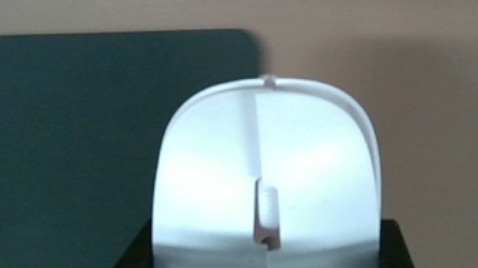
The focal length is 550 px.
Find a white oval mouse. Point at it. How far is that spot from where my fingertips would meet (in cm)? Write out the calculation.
Where the fingertips would meet: pixel (271, 263), depth ≈ 16.4 cm
White oval mouse: pixel (265, 220), depth ≈ 12.8 cm
Forward = object depth - fingertip depth = 12.8 - 16.4 = -3.6 cm
Right of the fingertips ≈ 0.1 cm
Down from the fingertips ≈ -2.4 cm
Distance = √(forward² + right² + down²) = √((-3.6)² + 0.1² + (-2.4)²) = 4.3 cm
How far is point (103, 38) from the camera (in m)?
0.231
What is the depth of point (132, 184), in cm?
24.4
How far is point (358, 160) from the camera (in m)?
0.127
